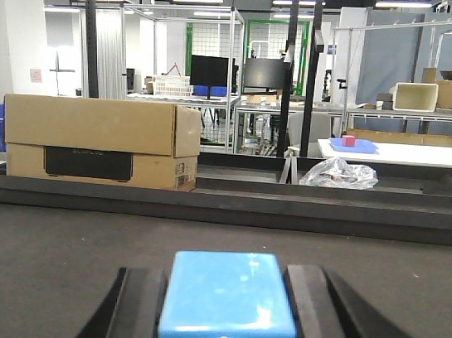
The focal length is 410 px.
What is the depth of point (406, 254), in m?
0.873
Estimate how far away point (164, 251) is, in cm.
85.4
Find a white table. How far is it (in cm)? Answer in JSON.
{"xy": [406, 154], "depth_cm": 208.5}
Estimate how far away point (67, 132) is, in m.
1.048
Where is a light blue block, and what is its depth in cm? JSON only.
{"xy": [228, 290], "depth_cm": 9.9}
